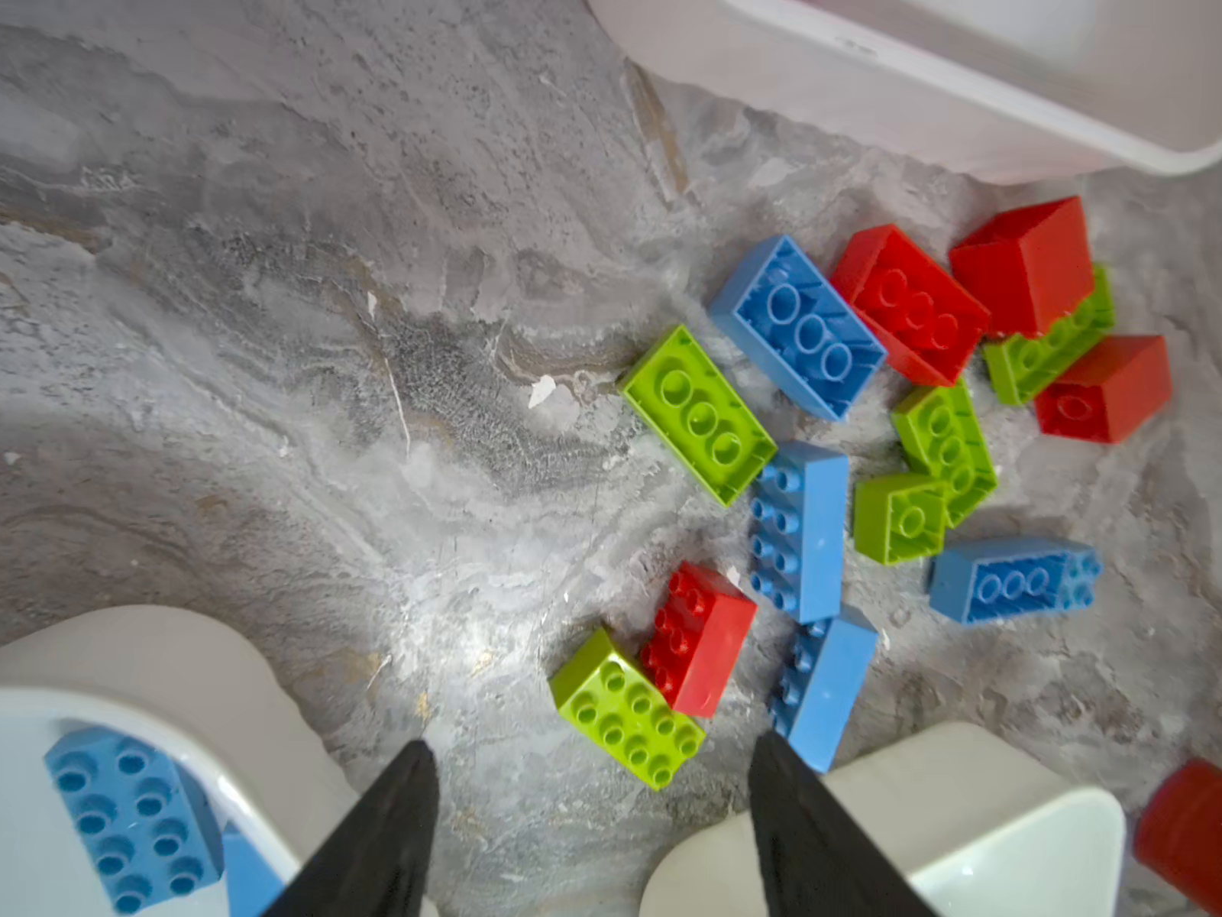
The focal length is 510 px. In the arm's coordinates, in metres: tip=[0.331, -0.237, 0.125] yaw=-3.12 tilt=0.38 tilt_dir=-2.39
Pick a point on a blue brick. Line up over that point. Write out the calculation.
Blue brick: at (782, 313)
Going straight down, the gripper lands at: (501, 552)
Offset right in the image ≈ 0.103 m
Offset up in the image ≈ 0.084 m
Image right, in the arm's axes = (cos(yaw), sin(yaw)) = (cos(-3.12), sin(-3.12)) = (-1.000, -0.022)
Image up, in the arm's axes = (-sin(yaw), cos(yaw)) = (0.022, -1.000)
Move = offset right × image right + offset up × image up = 0.103 × (-1.000, -0.022) + 0.084 × (0.022, -1.000) = (-0.101, -0.086) m
New position = tip + move = (0.331, -0.237) + (-0.101, -0.086) = (0.230, -0.323) m
Distance to move = √((-0.101)² + (-0.086)²) = 0.133 m
Lined up before the move (within 0.02 m)? 0.133 ≥ 0.02, so no
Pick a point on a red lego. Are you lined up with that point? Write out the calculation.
Red lego: at (914, 307)
Going straight down, the gripper lands at: (501, 552)
Offset right in the image ≈ 0.166 m
Offset up in the image ≈ 0.087 m
Image right, in the arm's axes = (cos(yaw), sin(yaw)) = (cos(-3.12), sin(-3.12)) = (-1.000, -0.022)
Image up, in the arm's axes = (-sin(yaw), cos(yaw)) = (0.022, -1.000)
Move = offset right × image right + offset up × image up = 0.166 × (-1.000, -0.022) + 0.087 × (0.022, -1.000) = (-0.164, -0.091) m
New position = tip + move = (0.331, -0.237) + (-0.164, -0.091) = (0.167, -0.328) m
Distance to move = √((-0.164)² + (-0.091)²) = 0.188 m
Lined up (within 0.02 m)? 0.188 ≥ 0.02, so no
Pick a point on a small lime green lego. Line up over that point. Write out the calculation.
Small lime green lego: at (609, 698)
Going straight down, the gripper lands at: (501, 552)
Offset right in the image ≈ 0.038 m
Offset up in the image ≈ -0.056 m
Image right, in the arm's axes = (cos(yaw), sin(yaw)) = (cos(-3.12), sin(-3.12)) = (-1.000, -0.022)
Image up, in the arm's axes = (-sin(yaw), cos(yaw)) = (0.022, -1.000)
Move = offset right × image right + offset up × image up = 0.038 × (-1.000, -0.022) + (-0.056) × (0.022, -1.000) = (-0.039, 0.055) m
New position = tip + move = (0.331, -0.237) + (-0.039, 0.055) = (0.292, -0.182) m
Distance to move = √((-0.039)² + 0.055²) = 0.067 m
Lined up before the move (within 0.02 m)? 0.067 ≥ 0.02, so no
